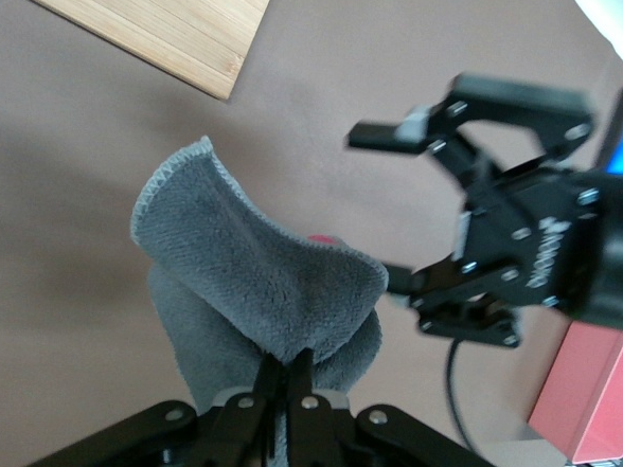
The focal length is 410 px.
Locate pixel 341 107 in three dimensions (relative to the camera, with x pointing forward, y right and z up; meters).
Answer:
(0.450, 0.033, 0.139)

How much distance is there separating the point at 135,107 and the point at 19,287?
0.181m

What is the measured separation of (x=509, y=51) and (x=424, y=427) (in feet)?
1.937

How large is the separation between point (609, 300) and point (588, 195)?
58 mm

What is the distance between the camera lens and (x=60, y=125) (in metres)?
0.329

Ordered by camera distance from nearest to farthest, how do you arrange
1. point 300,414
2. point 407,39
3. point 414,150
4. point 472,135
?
point 300,414 → point 414,150 → point 407,39 → point 472,135

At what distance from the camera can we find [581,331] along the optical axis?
79.5cm

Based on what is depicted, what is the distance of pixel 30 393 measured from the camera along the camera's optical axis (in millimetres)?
370

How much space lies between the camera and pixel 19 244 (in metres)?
0.337

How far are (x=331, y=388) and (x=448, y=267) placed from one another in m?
0.150

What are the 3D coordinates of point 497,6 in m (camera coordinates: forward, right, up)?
(0.525, 0.241, 0.294)

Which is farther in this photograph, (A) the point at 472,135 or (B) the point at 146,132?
(A) the point at 472,135

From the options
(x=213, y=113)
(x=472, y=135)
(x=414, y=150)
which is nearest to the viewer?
(x=414, y=150)

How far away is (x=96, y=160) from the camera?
34.8cm

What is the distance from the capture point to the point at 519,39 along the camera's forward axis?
560 millimetres

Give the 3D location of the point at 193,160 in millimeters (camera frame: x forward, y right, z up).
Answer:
(148, -43, 26)

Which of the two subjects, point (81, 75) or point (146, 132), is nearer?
point (81, 75)

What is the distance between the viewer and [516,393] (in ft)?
2.622

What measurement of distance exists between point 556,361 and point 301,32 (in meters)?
0.797

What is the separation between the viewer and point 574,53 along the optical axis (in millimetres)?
626

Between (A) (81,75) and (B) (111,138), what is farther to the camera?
(B) (111,138)

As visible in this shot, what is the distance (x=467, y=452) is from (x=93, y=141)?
35.5 cm

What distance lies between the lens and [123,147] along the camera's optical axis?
0.355 meters
